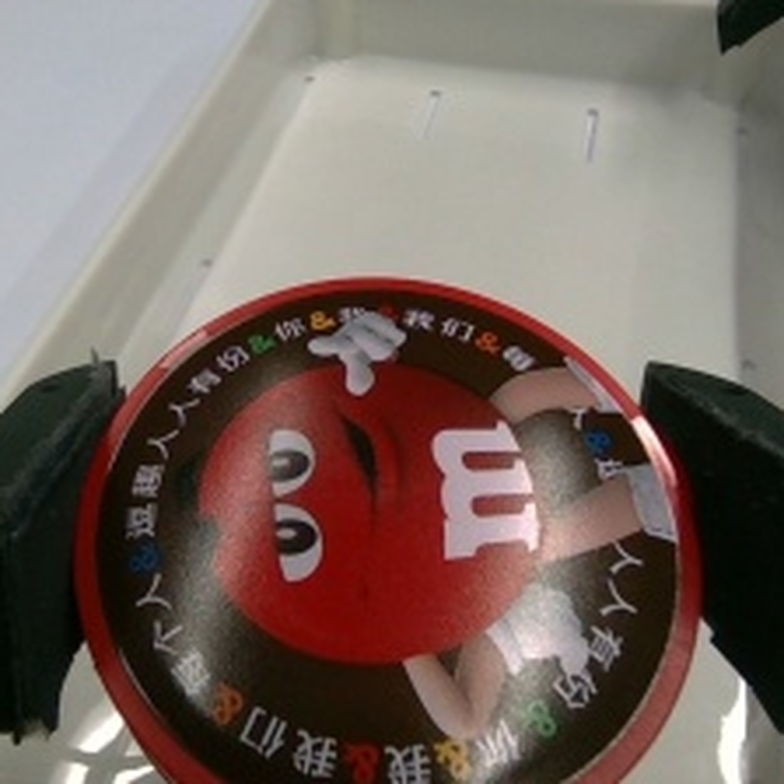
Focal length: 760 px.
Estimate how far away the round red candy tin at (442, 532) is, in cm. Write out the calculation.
Actual size ≈ 6.1 cm
Endpoints: (78, 532), (687, 532)
Size in pixels = 687 - 78 = 609 px
Depth = focal length × actual size / size in pixels = 760 × 6.1 / 609 = 7.6 cm
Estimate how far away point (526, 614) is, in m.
0.072
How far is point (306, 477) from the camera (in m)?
0.079
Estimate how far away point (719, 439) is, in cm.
8.3
